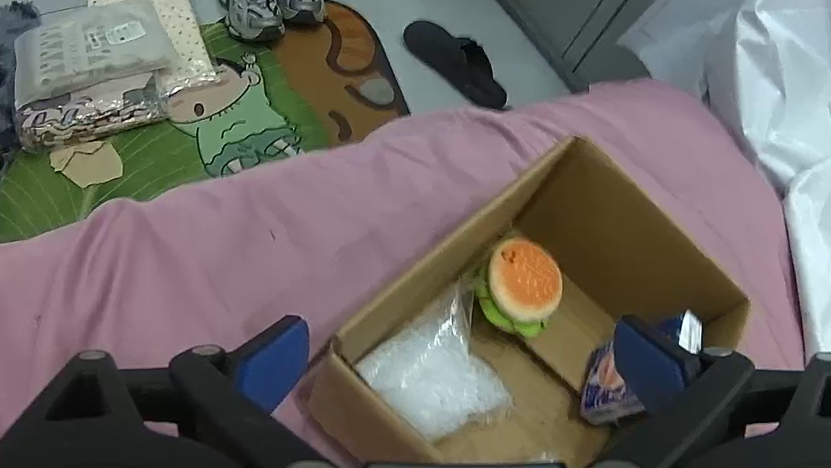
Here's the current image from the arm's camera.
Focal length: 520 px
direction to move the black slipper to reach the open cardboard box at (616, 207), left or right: right
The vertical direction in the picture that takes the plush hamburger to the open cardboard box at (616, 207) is up.
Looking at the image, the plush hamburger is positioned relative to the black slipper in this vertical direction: down.
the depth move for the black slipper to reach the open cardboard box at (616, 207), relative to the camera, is closer
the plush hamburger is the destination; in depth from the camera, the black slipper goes closer
